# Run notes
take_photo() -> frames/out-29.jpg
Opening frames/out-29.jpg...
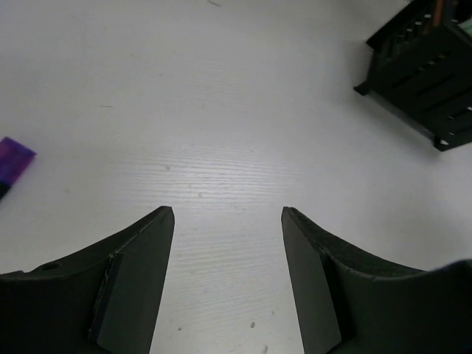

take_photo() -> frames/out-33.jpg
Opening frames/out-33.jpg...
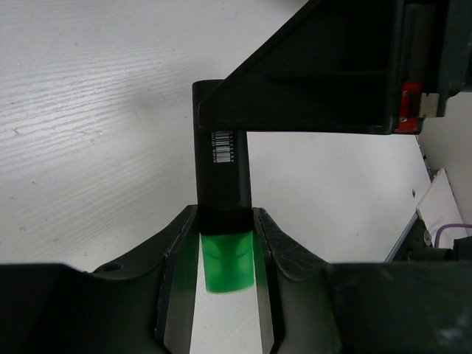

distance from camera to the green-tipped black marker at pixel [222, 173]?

Around 13.7 cm

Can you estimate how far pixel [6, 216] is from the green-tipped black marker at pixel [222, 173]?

Around 14.0 cm

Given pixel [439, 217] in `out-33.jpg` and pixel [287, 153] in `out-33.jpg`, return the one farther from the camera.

Pixel [439, 217] in `out-33.jpg`

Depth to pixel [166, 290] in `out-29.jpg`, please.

Around 25.5 cm

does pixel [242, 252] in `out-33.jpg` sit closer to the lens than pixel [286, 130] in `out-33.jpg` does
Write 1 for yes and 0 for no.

1

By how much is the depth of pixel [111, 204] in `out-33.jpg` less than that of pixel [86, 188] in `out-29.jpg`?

3.8 cm

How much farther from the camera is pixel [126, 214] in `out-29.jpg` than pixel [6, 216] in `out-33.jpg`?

8.3 cm

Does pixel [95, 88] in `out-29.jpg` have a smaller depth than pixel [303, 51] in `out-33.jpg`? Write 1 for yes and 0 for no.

0

